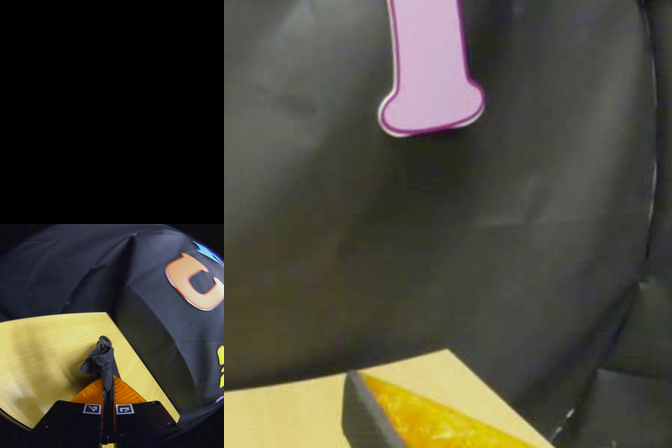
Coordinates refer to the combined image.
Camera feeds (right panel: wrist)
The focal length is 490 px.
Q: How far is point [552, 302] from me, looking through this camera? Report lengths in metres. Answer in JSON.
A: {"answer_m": 0.856}
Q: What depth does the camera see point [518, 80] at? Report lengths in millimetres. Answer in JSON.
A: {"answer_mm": 688}
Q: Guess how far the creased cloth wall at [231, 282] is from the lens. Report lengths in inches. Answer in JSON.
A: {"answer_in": 22.8}
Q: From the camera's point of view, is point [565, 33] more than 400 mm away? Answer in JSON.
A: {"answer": true}
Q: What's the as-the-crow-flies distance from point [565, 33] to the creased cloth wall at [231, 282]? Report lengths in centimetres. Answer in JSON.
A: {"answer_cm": 65.5}
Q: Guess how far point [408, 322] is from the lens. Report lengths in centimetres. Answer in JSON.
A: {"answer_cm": 72.8}
